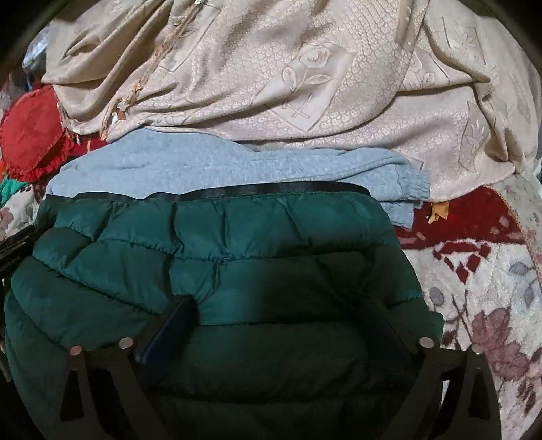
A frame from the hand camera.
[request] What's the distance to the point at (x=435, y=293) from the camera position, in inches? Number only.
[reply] 7.0
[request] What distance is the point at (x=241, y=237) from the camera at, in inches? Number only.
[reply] 5.1
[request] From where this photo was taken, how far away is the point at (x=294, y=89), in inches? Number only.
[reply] 10.1
